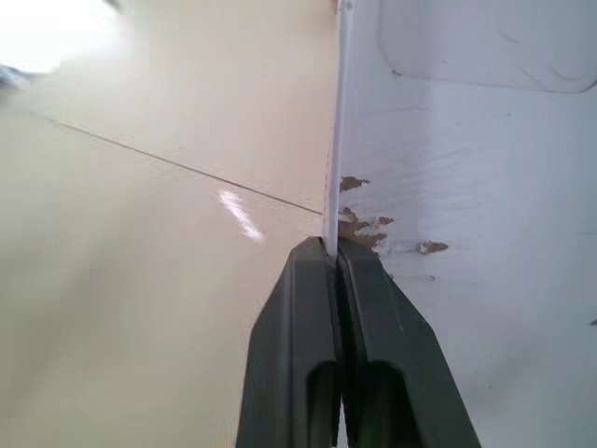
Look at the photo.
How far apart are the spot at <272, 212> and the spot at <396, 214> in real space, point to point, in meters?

0.157

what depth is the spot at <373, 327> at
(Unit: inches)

2.5

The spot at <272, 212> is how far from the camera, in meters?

0.273

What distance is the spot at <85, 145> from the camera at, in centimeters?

38.6

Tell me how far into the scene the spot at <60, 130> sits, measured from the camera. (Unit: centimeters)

41.6

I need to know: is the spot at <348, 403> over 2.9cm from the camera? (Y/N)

Y

